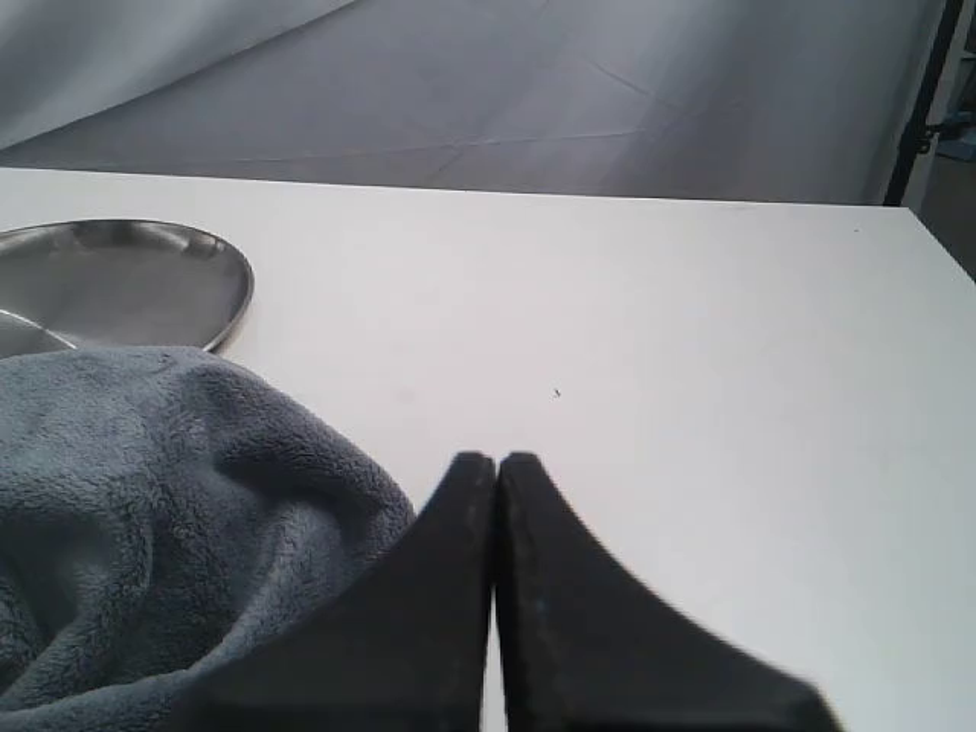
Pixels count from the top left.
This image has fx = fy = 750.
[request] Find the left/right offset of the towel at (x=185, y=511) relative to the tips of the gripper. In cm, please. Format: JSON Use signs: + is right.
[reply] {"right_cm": -10.7}
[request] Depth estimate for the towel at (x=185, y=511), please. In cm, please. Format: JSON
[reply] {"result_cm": 27.0}
